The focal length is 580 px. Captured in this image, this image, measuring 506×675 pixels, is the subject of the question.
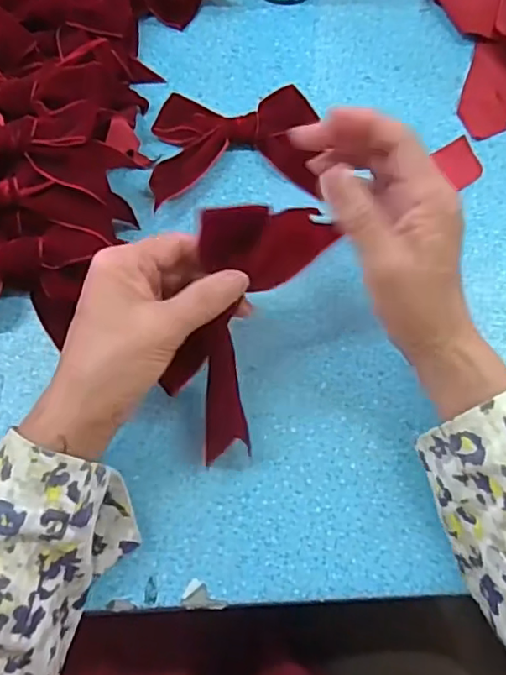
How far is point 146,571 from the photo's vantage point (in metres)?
0.33

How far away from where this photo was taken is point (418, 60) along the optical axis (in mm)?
447

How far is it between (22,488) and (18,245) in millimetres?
155

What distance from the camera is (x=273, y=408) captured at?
36.2 cm

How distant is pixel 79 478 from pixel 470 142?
350mm

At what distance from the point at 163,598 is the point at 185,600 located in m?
0.01

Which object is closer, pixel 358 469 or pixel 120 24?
pixel 358 469

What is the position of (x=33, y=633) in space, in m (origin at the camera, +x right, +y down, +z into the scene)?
(-0.106, 0.142, 0.285)

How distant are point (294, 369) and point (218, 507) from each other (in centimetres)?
9.5

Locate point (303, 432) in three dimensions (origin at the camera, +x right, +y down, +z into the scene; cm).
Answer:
(3.0, 5.7, 35.8)

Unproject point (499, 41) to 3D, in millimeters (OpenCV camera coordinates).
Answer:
(192, -231, 443)

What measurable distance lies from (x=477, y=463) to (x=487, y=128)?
25.9cm

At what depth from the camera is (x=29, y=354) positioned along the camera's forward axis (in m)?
0.37

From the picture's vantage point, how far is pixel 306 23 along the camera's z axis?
1.501 feet

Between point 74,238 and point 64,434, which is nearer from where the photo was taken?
point 64,434

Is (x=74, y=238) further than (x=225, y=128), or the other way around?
(x=225, y=128)

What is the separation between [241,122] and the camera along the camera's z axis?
0.41 m

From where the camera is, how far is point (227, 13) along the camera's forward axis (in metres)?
0.46

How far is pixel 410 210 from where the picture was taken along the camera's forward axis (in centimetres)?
29.1

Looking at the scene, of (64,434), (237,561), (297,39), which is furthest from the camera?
(297,39)

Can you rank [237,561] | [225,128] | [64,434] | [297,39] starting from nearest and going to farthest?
[64,434] < [237,561] < [225,128] < [297,39]

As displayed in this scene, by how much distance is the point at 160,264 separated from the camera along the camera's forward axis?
306mm

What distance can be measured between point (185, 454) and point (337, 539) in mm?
100
